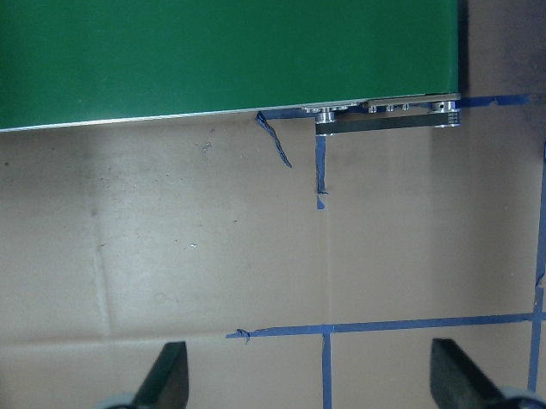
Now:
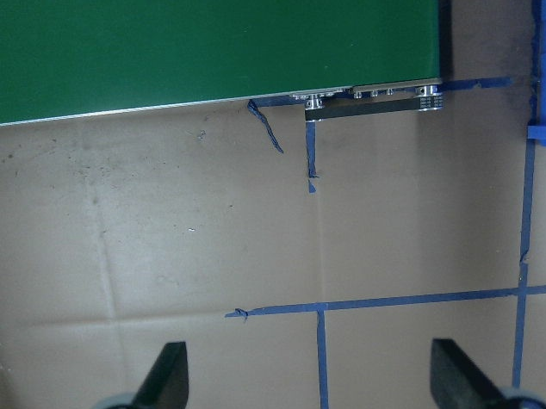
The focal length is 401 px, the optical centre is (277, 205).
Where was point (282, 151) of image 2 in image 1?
[290, 166]
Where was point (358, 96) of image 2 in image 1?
[373, 110]
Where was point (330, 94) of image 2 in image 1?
[343, 107]
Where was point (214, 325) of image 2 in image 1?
[213, 347]
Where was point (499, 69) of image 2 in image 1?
[516, 86]
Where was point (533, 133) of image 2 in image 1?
out of view
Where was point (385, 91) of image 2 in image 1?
[401, 106]
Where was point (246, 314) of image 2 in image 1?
[248, 335]
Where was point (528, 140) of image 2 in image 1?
[545, 160]
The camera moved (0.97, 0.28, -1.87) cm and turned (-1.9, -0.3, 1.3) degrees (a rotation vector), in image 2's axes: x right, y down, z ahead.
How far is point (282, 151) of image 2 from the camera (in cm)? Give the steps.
Same point in image 1: (290, 166)
Lens distortion: small
Without the rotation = (290, 166) rotated by (1.9, 0.3, -1.3) degrees = (291, 152)
Shift in x = 291 - 282 = 9 px, too small to triangulate
Estimated depth ~ 43.8 cm
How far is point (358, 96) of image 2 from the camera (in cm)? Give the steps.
Same point in image 1: (373, 110)
Lens distortion: small
Without the rotation = (373, 110) rotated by (1.9, 0.3, -1.3) degrees = (374, 94)
Shift in x = 374 - 358 = 16 px
Pixels from centre = 374 - 277 = 97 px
Depth = (focal length * move right - pixels from centre * move ahead) / shift = (401 * 0.97 - 97 * (-1.87)) / 16 = (388.97 - (-181.39)) / 16 = 570.36 / 16 = 35.6 cm
